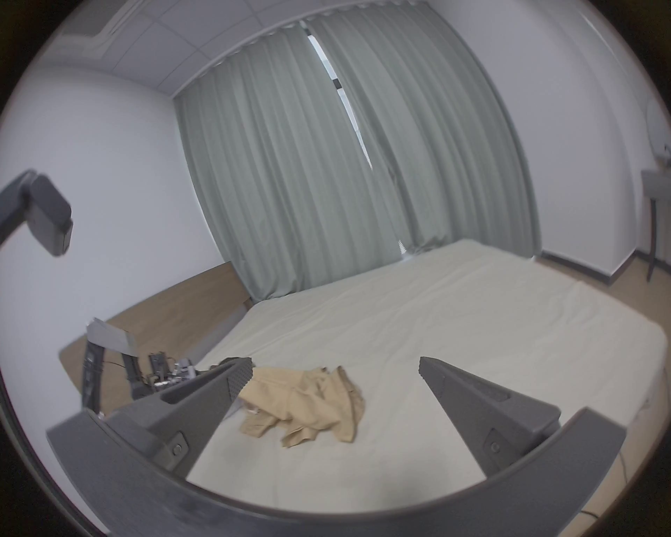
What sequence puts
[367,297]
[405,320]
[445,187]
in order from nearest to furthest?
1. [405,320]
2. [367,297]
3. [445,187]

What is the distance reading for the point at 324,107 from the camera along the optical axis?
111.6 cm

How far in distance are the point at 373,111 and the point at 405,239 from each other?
999 mm

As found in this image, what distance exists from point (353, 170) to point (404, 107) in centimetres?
63.6

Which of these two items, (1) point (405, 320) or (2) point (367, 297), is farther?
(2) point (367, 297)

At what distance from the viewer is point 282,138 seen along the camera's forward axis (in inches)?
47.90

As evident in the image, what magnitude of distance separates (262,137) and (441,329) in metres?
1.736

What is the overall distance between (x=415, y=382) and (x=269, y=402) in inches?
15.62

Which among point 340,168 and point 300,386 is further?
point 340,168

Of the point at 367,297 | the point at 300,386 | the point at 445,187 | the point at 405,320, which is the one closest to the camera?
the point at 300,386

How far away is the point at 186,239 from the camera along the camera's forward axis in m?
1.204

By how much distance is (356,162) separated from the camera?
121.2cm

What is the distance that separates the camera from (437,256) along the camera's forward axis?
3.780 ft

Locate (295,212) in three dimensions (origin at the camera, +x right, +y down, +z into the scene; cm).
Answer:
(-31.1, -44.5, 136.5)

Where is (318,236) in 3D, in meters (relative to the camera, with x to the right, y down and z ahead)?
(-0.128, -0.263, 1.440)

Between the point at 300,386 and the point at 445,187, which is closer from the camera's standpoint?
the point at 300,386

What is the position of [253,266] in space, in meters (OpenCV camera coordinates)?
(-0.739, -0.018, 1.562)

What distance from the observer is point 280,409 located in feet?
1.319

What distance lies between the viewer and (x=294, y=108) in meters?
1.128

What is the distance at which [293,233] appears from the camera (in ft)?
4.833

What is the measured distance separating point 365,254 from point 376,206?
379 mm

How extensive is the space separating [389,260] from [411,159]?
789 millimetres

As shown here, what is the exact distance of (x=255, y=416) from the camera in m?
0.434
